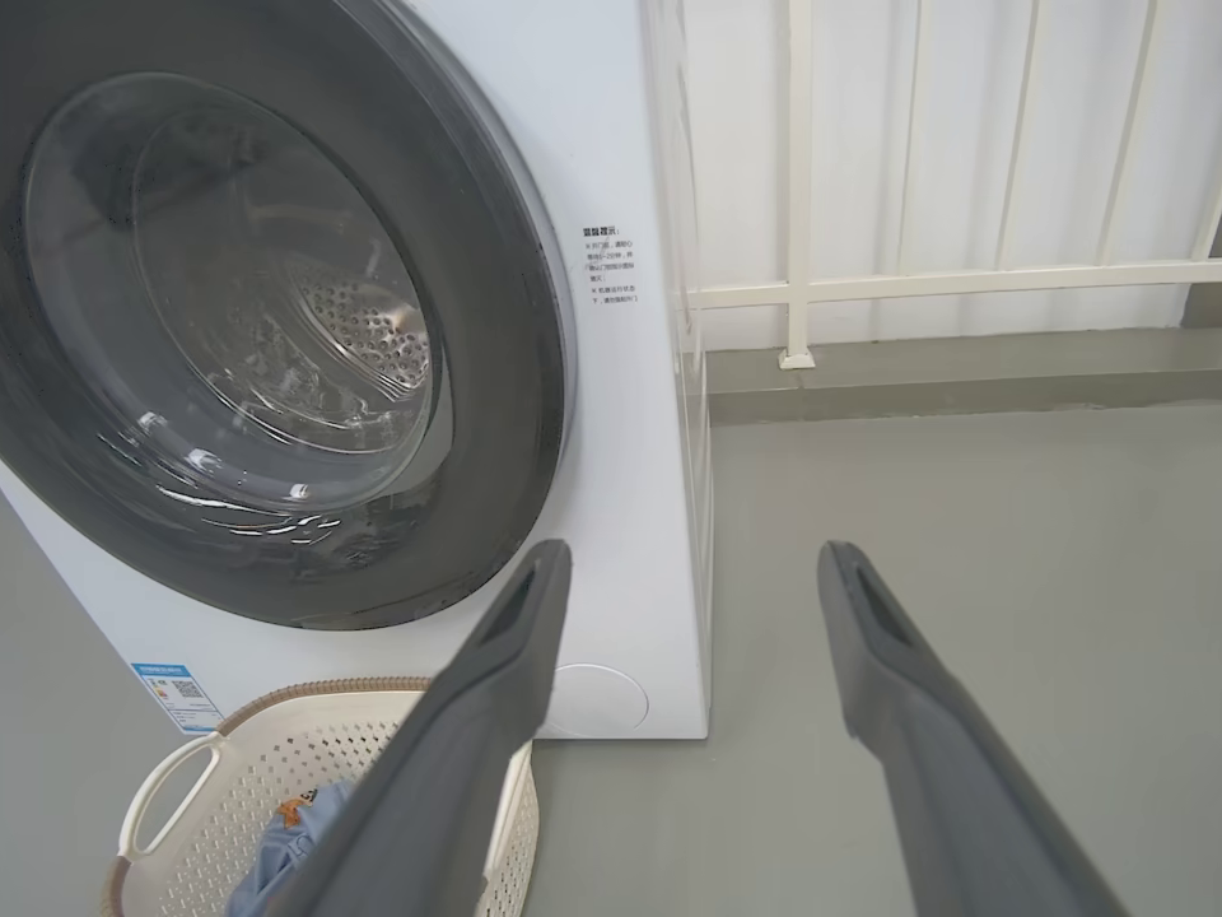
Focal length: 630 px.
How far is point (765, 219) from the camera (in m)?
1.195
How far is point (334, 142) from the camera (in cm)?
33.8
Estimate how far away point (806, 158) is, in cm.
110.1
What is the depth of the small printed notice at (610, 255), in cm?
36.8
